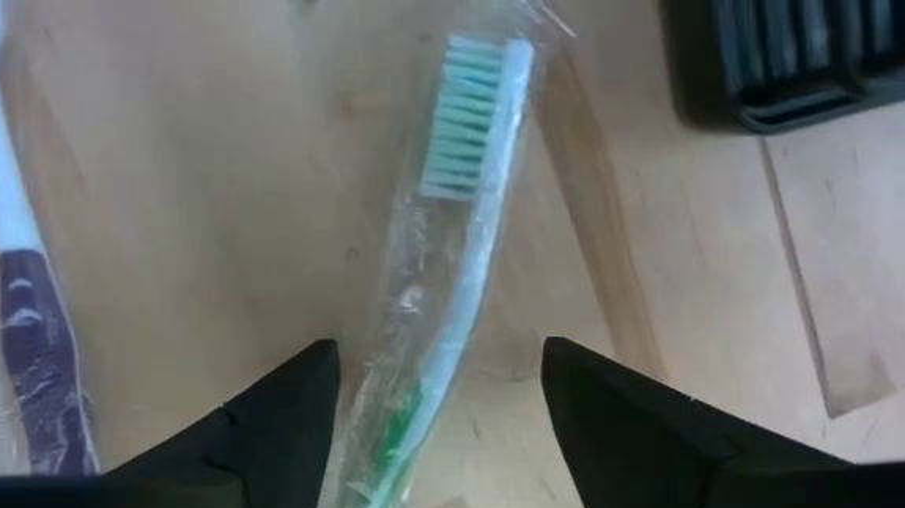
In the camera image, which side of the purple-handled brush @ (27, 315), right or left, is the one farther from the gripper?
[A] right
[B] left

[B] left

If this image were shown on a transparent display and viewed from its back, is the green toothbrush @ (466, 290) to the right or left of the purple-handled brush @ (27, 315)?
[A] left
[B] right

[A] left

